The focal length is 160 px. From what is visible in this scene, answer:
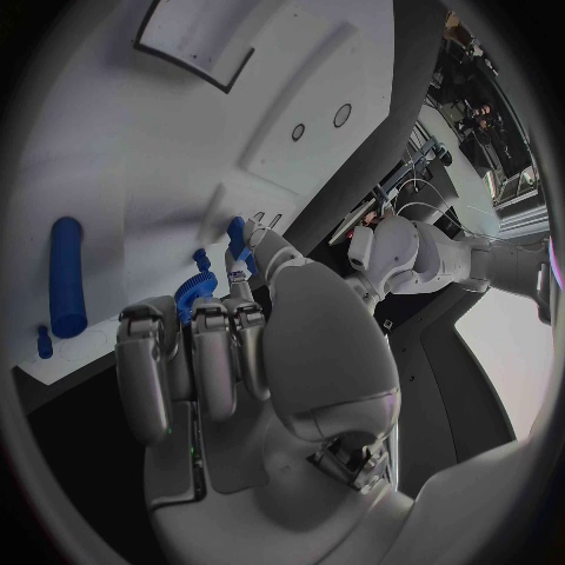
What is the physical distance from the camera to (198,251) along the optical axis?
0.146 metres

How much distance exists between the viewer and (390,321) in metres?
2.647

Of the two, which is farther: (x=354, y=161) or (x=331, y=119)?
(x=354, y=161)

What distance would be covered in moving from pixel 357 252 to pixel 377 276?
46mm

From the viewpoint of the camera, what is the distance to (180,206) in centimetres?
9.1

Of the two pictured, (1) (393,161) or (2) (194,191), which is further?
(1) (393,161)

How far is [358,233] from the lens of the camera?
8.36 inches

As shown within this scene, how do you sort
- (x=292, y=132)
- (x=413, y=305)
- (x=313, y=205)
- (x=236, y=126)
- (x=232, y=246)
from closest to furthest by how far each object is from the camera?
1. (x=236, y=126)
2. (x=292, y=132)
3. (x=232, y=246)
4. (x=313, y=205)
5. (x=413, y=305)

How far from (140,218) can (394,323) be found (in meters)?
3.566

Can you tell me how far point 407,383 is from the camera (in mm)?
1457

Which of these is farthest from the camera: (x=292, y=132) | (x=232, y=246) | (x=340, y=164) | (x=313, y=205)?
(x=313, y=205)

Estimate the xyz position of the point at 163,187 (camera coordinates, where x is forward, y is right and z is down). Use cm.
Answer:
(7.1, -6.7, -4.4)

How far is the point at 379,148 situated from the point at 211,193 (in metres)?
0.324

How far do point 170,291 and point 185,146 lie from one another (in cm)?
14.0

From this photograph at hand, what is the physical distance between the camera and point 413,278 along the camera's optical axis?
0.193 m

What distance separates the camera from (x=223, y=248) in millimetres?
178

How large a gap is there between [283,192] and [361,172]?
242mm

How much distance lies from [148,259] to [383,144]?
390 mm

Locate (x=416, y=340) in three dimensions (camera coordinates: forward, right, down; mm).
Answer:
(1910, 2227, 755)

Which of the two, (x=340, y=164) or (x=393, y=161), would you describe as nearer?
(x=340, y=164)

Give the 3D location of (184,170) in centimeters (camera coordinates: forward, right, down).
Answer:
(7.4, -5.5, -5.3)

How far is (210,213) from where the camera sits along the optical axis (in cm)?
11.5

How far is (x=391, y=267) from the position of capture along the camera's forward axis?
193mm
